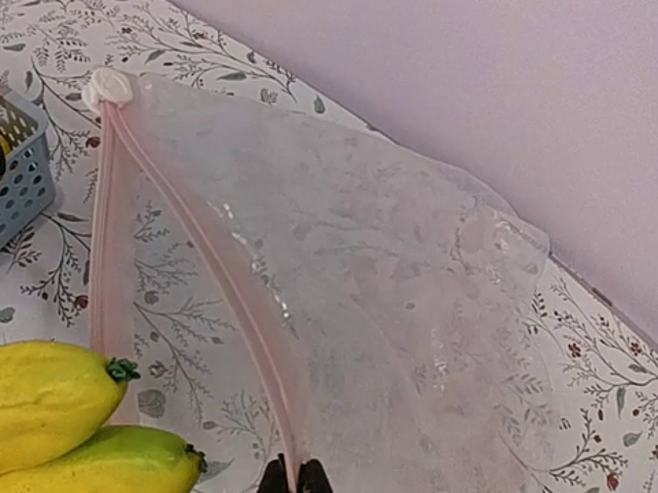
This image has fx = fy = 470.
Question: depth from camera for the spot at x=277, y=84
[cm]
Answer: 49.0 centimetres.

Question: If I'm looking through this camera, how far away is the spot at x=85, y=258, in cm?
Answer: 32.6 centimetres.

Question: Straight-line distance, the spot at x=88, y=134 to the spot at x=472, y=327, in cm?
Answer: 38.4 centimetres.

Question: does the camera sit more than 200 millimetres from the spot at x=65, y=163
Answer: Yep.

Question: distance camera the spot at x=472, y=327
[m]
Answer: 0.365 metres.

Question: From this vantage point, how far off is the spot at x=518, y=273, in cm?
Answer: 40.7 centimetres.

